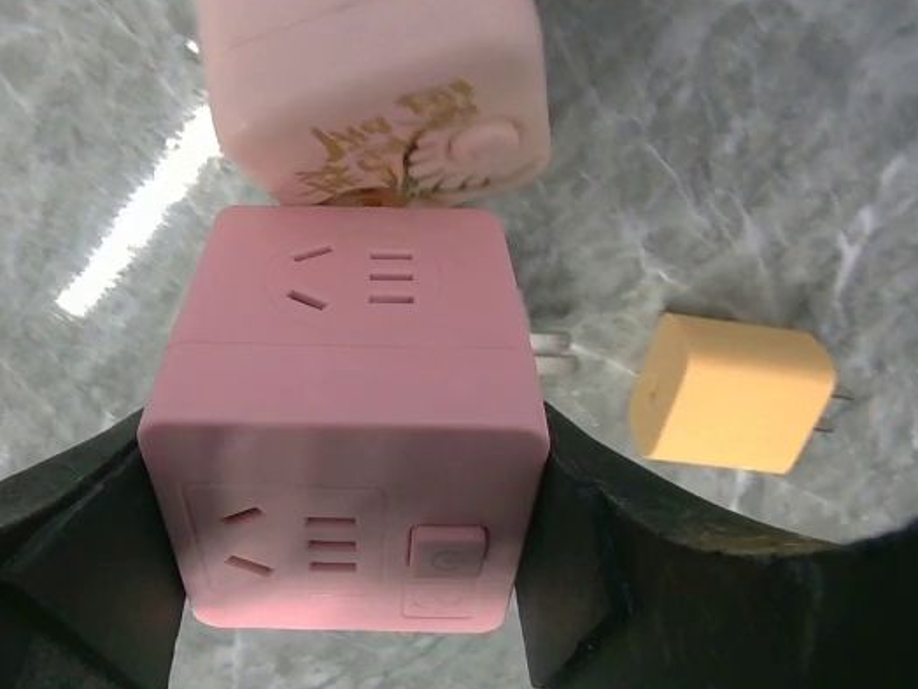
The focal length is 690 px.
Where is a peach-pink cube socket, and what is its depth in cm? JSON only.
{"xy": [342, 435], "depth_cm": 9.5}
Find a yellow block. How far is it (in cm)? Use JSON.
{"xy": [733, 393], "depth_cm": 19.0}
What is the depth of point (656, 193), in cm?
19.1
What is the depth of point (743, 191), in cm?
18.9
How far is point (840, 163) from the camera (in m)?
0.18
